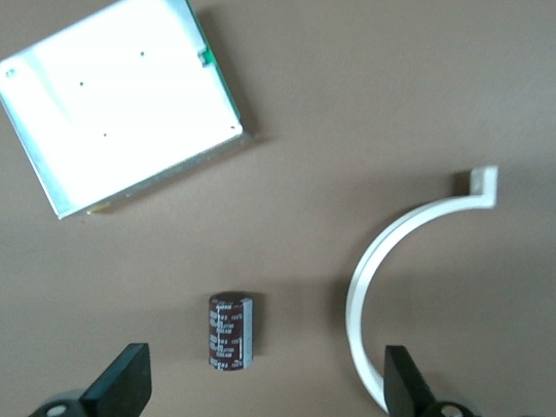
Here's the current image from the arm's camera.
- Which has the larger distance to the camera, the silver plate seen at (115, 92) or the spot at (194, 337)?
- It's the spot at (194, 337).
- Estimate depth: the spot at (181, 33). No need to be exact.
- Approximately 24 centimeters.
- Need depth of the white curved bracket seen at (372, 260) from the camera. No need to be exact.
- Its depth is about 25 centimeters.
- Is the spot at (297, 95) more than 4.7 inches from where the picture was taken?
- yep
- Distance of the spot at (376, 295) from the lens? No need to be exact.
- It's roughly 28 centimeters from the lens.
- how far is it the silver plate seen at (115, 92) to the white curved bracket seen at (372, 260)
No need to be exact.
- Around 19 centimeters.
